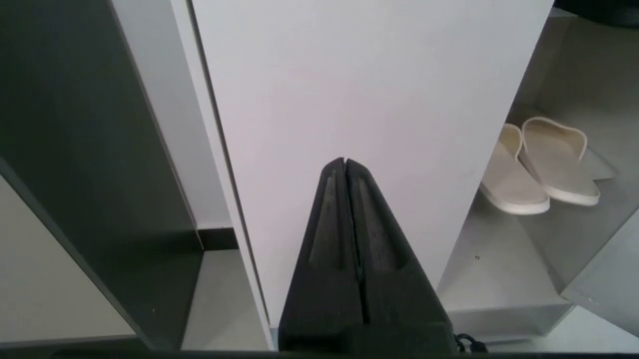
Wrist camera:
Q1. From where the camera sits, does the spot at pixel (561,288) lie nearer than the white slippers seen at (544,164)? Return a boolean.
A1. false

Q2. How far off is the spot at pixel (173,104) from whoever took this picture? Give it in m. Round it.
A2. around 0.53 metres

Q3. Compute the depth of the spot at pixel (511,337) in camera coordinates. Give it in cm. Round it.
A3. around 60 centimetres

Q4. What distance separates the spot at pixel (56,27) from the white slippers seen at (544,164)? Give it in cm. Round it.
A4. around 56 centimetres

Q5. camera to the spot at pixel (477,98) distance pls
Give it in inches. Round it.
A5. around 10 inches

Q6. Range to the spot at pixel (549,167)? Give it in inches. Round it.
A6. around 16 inches

